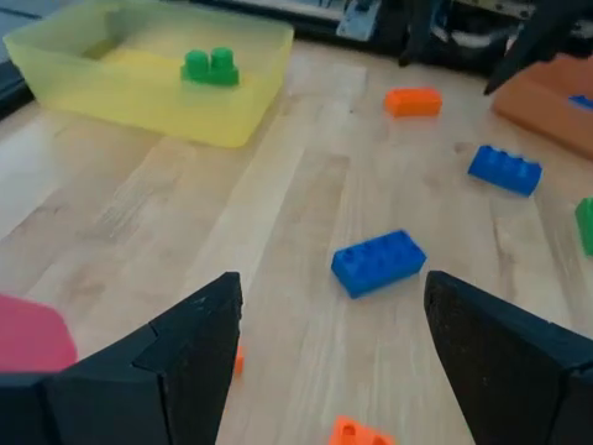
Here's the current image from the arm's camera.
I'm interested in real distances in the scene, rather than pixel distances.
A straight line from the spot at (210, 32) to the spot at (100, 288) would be 0.364 m long.
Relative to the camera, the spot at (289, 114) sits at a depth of 0.462 m.
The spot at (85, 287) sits 0.272 m from the camera.
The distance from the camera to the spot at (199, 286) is 0.283 m.
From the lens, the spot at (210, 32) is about 0.500 m away.
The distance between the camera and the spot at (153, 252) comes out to 0.300 m.
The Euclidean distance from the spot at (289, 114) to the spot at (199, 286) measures 0.254 m.
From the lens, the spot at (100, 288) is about 0.273 m away.
